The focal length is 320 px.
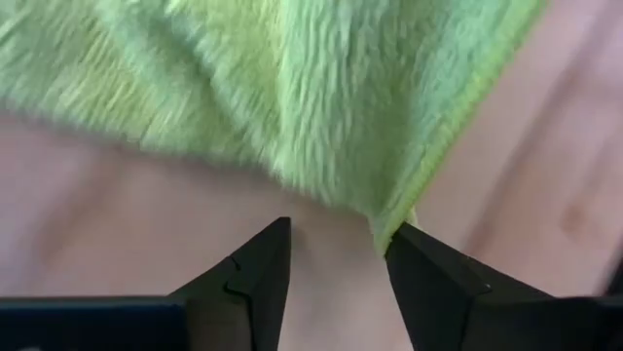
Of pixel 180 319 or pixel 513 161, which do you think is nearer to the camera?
pixel 180 319

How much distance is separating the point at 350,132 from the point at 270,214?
36 millimetres

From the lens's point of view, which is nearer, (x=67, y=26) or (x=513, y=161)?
(x=67, y=26)

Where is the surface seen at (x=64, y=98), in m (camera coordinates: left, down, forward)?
(0.067, -0.021, 0.083)

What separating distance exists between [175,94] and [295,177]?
43mm

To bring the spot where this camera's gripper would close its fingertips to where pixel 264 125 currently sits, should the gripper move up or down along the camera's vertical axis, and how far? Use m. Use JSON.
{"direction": "up", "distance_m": 0.035}

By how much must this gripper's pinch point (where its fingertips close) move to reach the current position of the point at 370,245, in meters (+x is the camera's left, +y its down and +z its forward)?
(-0.010, 0.005, 0.006)

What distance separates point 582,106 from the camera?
153 mm

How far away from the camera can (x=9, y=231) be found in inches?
3.20

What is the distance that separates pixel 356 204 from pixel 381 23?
57 mm

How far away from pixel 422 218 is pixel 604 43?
0.137m

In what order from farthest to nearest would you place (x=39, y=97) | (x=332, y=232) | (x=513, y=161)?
(x=513, y=161), (x=332, y=232), (x=39, y=97)

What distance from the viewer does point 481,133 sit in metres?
0.133

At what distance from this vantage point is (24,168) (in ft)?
0.263

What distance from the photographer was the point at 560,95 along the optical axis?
0.148 meters

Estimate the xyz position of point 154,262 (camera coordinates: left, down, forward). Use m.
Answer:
(0.047, 0.025, 0.092)

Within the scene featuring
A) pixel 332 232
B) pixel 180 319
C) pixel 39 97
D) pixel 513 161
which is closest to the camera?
pixel 180 319

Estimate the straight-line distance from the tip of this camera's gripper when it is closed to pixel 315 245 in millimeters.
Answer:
10

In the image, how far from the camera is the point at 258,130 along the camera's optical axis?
9.7 cm

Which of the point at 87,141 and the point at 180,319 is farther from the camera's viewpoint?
the point at 87,141

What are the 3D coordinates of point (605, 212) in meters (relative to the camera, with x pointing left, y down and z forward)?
(-0.150, 0.017, 0.161)

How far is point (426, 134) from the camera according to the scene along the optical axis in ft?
0.323

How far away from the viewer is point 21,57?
81 millimetres

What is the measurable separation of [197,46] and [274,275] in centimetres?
6.8

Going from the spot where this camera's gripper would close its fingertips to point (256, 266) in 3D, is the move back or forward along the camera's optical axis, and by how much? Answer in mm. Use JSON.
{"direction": "back", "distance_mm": 41}

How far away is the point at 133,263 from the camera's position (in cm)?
9.0

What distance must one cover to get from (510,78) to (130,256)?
0.530ft
